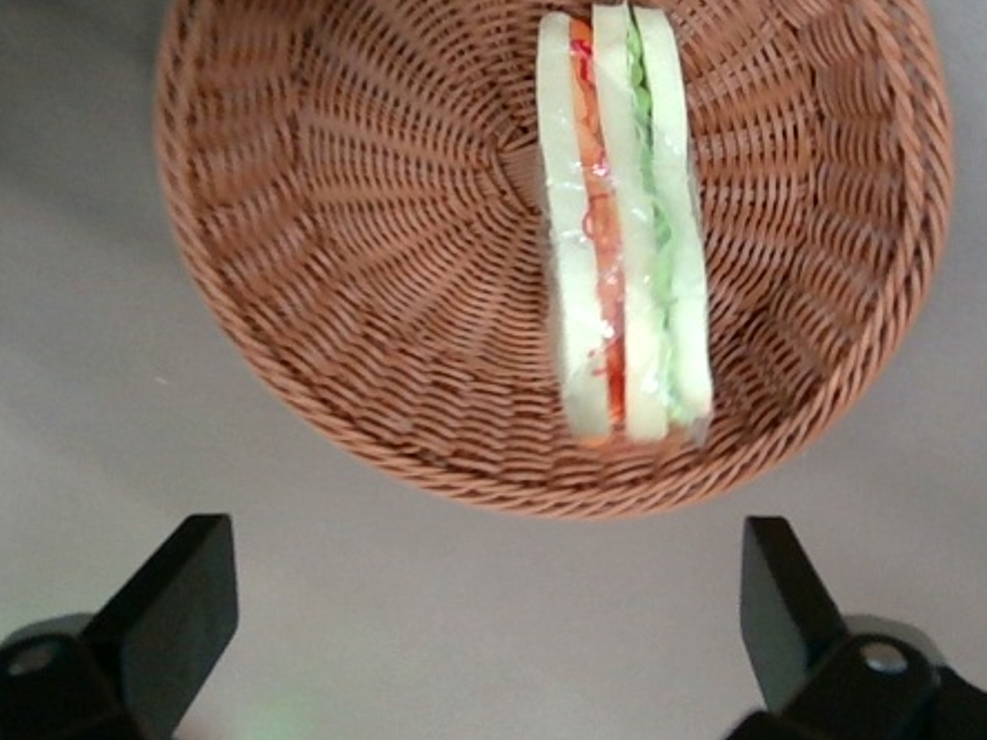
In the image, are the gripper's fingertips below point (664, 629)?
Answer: No
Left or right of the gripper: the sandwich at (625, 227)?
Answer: Right
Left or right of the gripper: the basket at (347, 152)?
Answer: Left
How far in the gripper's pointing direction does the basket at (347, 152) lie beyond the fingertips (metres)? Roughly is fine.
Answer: 0.21 m
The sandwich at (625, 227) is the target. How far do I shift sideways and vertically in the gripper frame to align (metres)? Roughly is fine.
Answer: 0.03 m to the right, 0.04 m up
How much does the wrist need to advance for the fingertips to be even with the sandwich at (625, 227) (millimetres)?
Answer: 119 mm
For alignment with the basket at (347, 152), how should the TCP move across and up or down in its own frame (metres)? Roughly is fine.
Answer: 0.08 m to the left, 0.06 m up
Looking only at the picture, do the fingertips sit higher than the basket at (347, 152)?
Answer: No
